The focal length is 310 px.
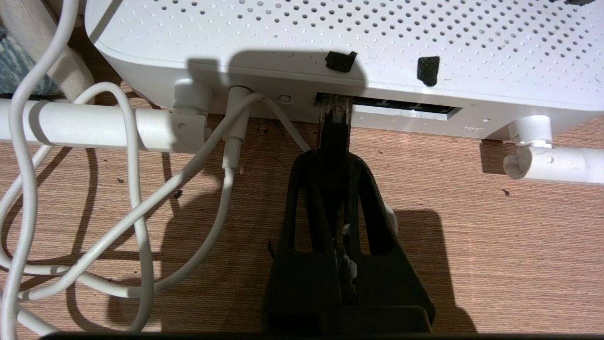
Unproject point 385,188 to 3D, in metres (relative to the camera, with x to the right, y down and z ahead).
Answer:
(0.035, 0.007, 0.127)

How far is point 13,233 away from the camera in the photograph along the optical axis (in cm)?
10.8

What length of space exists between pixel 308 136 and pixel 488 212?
8.3 centimetres

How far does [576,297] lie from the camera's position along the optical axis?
0.122 metres

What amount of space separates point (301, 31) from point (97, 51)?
8.5cm

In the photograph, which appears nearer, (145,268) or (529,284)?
(145,268)

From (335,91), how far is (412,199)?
0.057 metres

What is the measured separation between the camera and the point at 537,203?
131 millimetres

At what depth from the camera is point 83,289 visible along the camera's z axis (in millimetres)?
106

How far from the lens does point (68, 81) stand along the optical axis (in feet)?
0.325

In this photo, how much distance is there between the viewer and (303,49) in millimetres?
101

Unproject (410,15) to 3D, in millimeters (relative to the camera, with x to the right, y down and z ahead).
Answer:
(38, -55, 107)

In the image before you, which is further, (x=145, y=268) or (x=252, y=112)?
(x=252, y=112)

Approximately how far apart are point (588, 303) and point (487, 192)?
0.058m

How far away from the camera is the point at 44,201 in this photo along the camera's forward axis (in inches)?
4.41

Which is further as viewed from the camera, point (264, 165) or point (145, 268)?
point (264, 165)

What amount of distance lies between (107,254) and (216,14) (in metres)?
0.093

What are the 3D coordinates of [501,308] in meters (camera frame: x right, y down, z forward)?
(0.078, 0.053, 0.118)

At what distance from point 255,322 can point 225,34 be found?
0.099 metres

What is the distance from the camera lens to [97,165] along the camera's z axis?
0.385 feet

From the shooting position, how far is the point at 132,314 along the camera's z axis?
0.106m
